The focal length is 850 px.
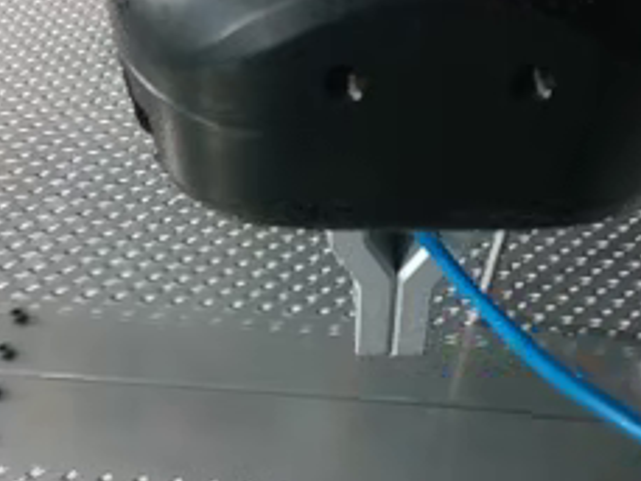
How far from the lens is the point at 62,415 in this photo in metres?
0.506

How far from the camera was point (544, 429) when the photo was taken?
522 millimetres

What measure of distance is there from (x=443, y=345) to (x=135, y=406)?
0.204m

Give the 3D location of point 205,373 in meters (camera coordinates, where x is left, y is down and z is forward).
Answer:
(0.073, 0.084, 0.536)

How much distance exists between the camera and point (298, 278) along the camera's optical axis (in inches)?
23.67

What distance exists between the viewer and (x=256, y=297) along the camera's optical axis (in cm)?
58.5

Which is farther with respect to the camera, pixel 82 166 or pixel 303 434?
pixel 82 166

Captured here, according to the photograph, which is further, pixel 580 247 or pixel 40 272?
pixel 580 247

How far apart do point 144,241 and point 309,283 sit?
125 millimetres

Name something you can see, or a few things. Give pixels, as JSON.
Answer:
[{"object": "blue cable", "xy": [580, 392]}]

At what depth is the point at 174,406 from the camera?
0.516 meters

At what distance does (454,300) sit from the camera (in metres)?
0.597

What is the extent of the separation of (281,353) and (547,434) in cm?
17.5

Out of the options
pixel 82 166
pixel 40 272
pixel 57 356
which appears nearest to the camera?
pixel 57 356

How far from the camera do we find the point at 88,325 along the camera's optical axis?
55.8 cm

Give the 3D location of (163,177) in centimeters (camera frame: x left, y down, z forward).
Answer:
(12.3, -4.9, 67.2)

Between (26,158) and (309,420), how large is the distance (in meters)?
0.327

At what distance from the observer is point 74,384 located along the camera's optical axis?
522mm
